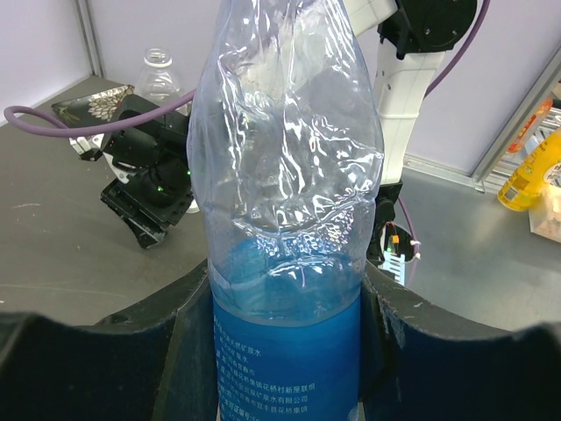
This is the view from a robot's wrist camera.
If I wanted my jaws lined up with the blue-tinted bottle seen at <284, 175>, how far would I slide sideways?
Left 0.1 cm

